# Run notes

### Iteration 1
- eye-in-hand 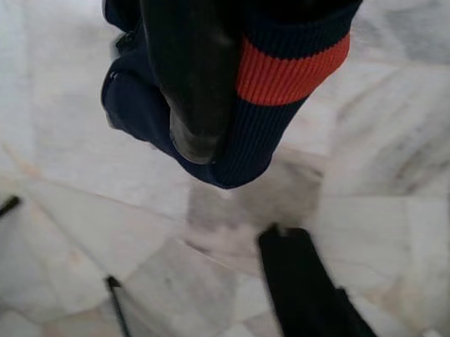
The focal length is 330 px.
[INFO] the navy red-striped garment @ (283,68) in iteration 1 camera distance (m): 0.06

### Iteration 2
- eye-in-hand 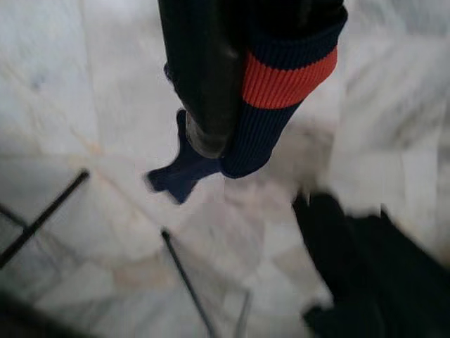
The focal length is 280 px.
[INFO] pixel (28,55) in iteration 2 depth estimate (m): 0.60
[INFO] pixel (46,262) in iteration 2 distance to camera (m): 0.85
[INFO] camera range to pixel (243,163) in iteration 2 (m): 0.09
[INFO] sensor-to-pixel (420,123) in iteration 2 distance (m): 0.82
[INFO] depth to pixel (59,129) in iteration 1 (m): 0.66
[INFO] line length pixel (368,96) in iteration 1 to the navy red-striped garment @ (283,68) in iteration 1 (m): 0.74
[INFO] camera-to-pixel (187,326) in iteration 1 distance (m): 0.87
